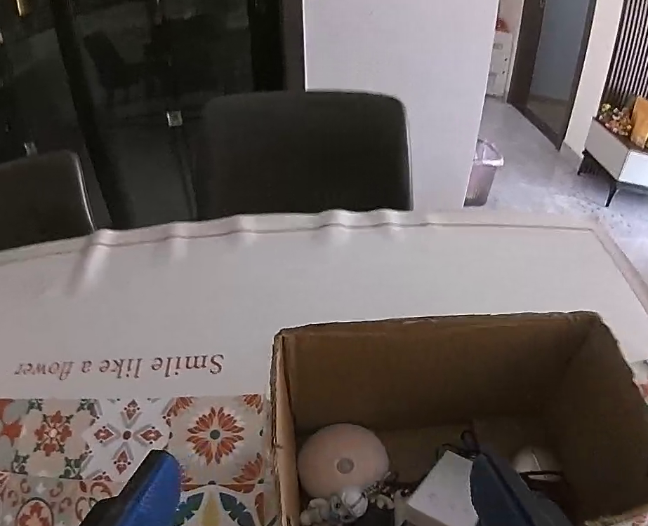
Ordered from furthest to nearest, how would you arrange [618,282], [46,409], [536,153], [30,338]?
[536,153]
[618,282]
[30,338]
[46,409]

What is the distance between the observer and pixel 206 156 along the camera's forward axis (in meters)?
0.75

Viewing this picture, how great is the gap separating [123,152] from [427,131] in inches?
43.34

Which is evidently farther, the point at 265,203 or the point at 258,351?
the point at 265,203

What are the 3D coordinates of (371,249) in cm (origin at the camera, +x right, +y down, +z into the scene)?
(6.1, -1.8, 56.1)

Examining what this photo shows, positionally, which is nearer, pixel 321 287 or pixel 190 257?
pixel 321 287

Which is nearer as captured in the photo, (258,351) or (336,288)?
(258,351)

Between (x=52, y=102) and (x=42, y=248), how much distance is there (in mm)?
1111

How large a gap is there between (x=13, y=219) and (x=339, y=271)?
592 millimetres

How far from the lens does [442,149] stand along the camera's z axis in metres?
1.48

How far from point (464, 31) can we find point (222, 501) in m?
1.39

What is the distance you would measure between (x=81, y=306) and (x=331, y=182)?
46.3cm

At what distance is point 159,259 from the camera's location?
0.56 m

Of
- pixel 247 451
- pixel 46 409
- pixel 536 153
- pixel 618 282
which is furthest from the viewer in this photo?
pixel 536 153

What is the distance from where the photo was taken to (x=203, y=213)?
0.79 metres

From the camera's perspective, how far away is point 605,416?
0.25 meters

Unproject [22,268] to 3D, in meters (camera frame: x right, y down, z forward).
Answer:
(-0.472, -0.013, 0.562)

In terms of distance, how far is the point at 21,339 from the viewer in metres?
0.45

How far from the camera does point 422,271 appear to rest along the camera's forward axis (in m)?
0.53

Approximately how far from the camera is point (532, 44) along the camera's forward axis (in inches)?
114.34

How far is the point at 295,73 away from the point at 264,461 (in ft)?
3.93

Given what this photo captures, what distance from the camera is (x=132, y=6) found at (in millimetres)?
1138

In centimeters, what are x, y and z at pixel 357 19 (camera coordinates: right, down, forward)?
(9.8, -74.6, 115.7)
